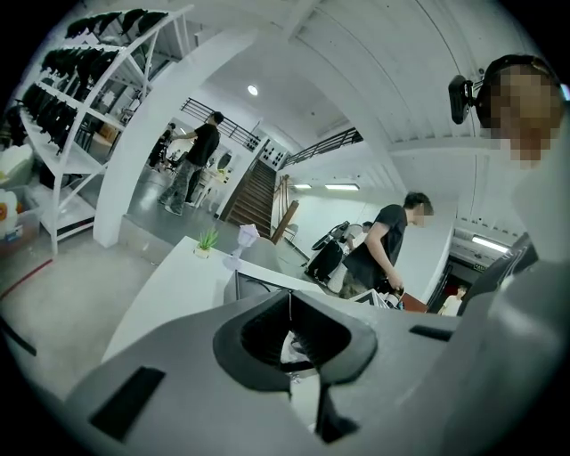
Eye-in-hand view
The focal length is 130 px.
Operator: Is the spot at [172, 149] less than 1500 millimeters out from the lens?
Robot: no
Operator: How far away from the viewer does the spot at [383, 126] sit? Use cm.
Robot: 135.2 centimeters
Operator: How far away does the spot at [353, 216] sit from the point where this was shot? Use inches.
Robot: 120.7 inches
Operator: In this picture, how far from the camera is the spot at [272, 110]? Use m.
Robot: 4.448 meters
